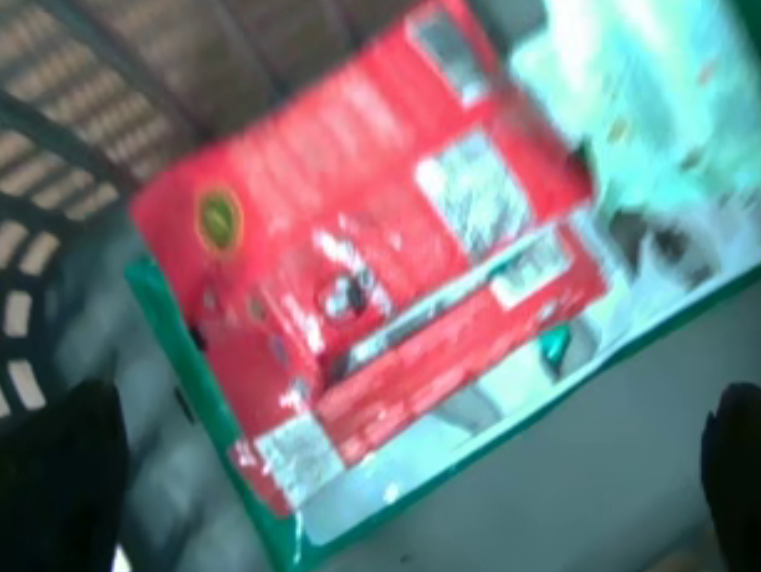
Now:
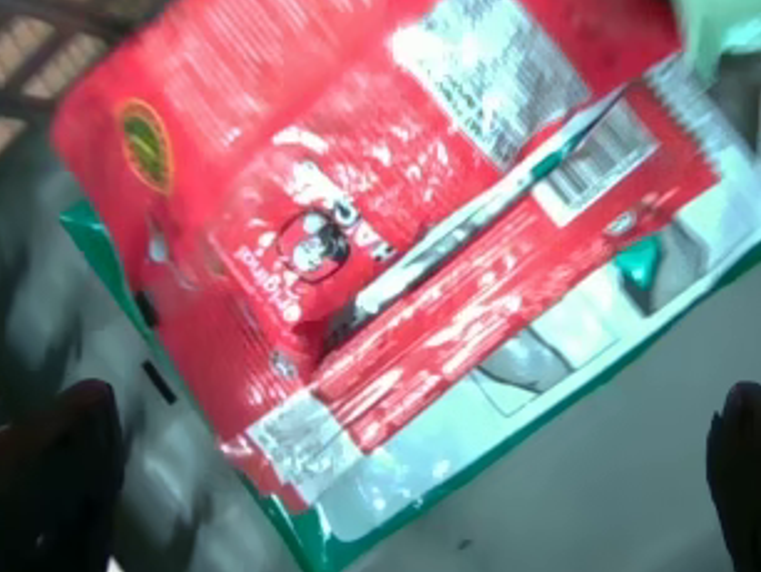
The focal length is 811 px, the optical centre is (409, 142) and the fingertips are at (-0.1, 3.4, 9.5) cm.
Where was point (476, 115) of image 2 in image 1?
[462, 226]
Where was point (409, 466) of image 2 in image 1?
[374, 484]
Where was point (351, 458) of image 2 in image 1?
[335, 471]
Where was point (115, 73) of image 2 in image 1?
[205, 165]
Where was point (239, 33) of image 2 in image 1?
[308, 150]
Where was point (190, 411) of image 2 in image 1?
[202, 432]
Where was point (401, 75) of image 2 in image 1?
[417, 193]
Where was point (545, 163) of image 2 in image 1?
[498, 266]
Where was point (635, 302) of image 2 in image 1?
[548, 372]
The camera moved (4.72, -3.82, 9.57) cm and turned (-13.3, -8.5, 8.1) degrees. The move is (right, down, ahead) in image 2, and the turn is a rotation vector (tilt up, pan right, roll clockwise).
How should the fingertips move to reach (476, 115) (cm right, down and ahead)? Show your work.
Same point in image 1: (462, 226)
Lens distortion: small
Without the rotation = (462, 226) rotated by (13.3, 8.5, -8.1) degrees = (584, 20)
Parallax in x = 584 − 476 = 108 px
Pixels from centre = 584 − 409 = 175 px
Depth = (focal length × move right − pixels from centre × move ahead) ÷ parallax = (811 × 4.72 − 175 × 9.57) ÷ 108 = (3827.92 − 1674.75) ÷ 108 = 2153.17 ÷ 108 = 19.9 cm
Right of the camera = (x − centre x) × depth ÷ focal length = (476 − 409) × 19.9 ÷ 811 = 1.6 cm
Down from the camera = (y − centre y) × depth ÷ focal length = (115 − 142) × 19.9 ÷ 811 = -0.7 cm
From the fingertips = (right, down, depth) − fingertips = (1.6, -0.7, 19.9) − (-0.1, 3.4, 9.5) = (1.7, -4.1, 10.4) cm
Between the fingers? no
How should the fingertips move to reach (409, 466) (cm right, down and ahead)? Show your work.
Same point in image 1: (374, 484)
Lens distortion: small
Without the rotation = (374, 484) rotated by (13.3, 8.5, -8.1) degrees = (526, 274)
Parallax in y = 274 − 466 = -192 px
Pixels from centre = 274 − 142 = 132 px
Depth = (focal length × move down − pixels from centre × move ahead) ÷ parallax = (811 × (-3.82) − 132 × 9.57) ÷ (-192) = (-3098.02 − 1263.24) ÷ (-192) = -4361.26 ÷ (-192) = 22.7 cm
Right of the camera = (x − centre x) × depth ÷ focal length = (409 − 409) × 22.7 ÷ 811 = 0.0 cm
Down from the camera = (y − centre y) × depth ÷ focal length = (466 − 142) × 22.7 ÷ 811 = 9.1 cm
From the fingertips = (right, down, depth) − fingertips = (0.0, 9.1, 22.7) − (-0.1, 3.4, 9.5) = (0.1, 5.7, 13.2) cm
Between the fingers? no
